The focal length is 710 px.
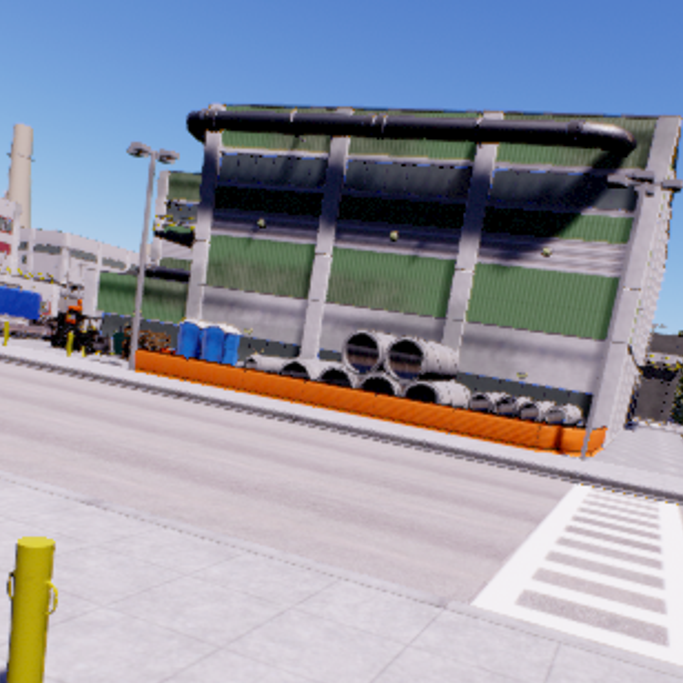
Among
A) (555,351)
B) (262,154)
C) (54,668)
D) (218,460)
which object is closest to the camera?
(54,668)

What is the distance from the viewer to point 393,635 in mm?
6367

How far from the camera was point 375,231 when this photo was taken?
1566 inches

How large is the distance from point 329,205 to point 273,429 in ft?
67.4

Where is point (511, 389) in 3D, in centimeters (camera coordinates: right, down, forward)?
(863, 257, 3626)

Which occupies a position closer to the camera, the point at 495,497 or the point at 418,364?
the point at 495,497

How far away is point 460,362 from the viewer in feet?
122

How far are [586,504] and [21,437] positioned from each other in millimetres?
13394

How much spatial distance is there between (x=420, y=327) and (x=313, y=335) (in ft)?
20.1

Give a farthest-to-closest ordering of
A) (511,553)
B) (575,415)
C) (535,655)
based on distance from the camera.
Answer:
1. (575,415)
2. (511,553)
3. (535,655)

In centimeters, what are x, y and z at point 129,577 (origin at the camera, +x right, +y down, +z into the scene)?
(-214, 238, 686)

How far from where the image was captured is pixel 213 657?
5.34m

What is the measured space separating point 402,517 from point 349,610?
19.7 feet

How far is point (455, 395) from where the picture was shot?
3307cm

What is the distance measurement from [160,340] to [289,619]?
1585 inches

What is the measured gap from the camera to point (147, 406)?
23.4m

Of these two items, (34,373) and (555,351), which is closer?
(34,373)

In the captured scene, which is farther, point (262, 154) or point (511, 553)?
point (262, 154)

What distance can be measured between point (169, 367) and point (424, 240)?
48.5 feet

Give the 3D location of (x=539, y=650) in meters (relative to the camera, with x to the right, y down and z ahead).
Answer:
(1.97, 3.04, 6.53)

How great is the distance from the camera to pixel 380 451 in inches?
847

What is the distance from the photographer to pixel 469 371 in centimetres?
3710

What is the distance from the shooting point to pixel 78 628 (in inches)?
217
